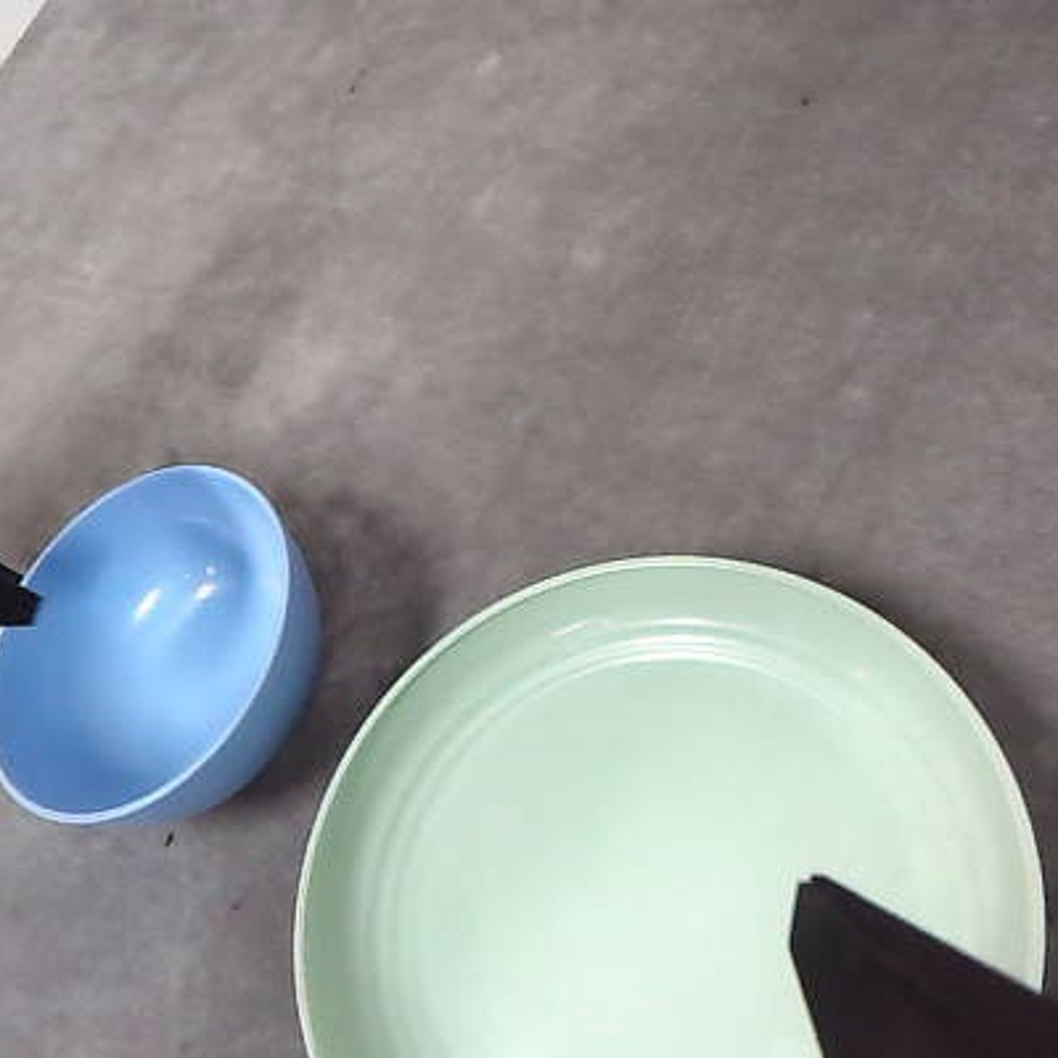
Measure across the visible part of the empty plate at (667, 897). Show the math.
True span ≈ 19.5 cm
Edges: (297, 912), (1043, 912)
Span in the image = 1043 - 297 = 746 px
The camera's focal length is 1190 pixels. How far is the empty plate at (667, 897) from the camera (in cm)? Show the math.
Distance from the camera = focal length × true span / span in the image = 1190 × 19.5 / 746 = 31.1 cm
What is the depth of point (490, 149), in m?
0.504
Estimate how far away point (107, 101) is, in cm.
69.9
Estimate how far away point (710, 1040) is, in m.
0.309
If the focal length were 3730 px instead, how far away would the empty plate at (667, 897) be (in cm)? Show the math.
Distance from the camera = focal length × true span / span in the image = 3730 × 19.5 / 746 = 97.5 cm
